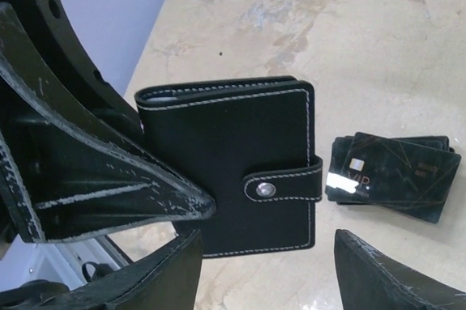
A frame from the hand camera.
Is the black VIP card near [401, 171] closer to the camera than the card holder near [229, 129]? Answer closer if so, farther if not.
farther
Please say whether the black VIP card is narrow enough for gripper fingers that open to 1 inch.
No
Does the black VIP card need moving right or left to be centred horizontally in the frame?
left
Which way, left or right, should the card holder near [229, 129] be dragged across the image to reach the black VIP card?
right
